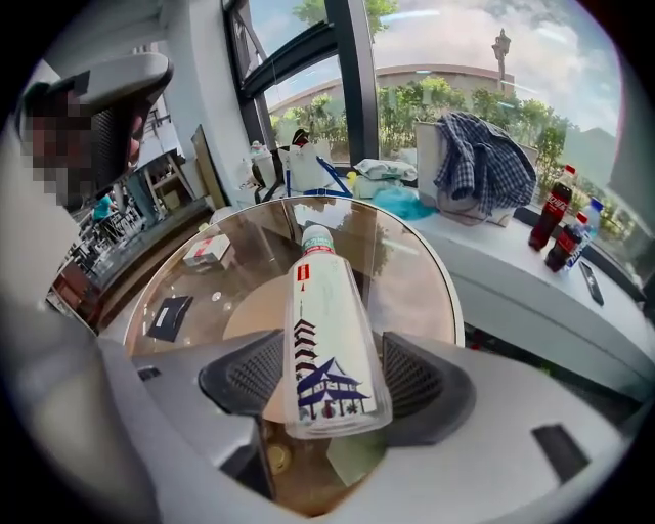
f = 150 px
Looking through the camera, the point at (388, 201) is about 40.2 centimetres away.
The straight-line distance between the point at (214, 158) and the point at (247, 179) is 36.8 centimetres.
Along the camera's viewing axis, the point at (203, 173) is 131.6 centimetres out.
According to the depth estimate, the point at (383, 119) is 48.4 centimetres from the camera.
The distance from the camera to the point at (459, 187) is 25.5 centimetres.
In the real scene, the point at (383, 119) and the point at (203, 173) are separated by 190.2 centimetres, point to point.
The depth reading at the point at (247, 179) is 103.0 centimetres.
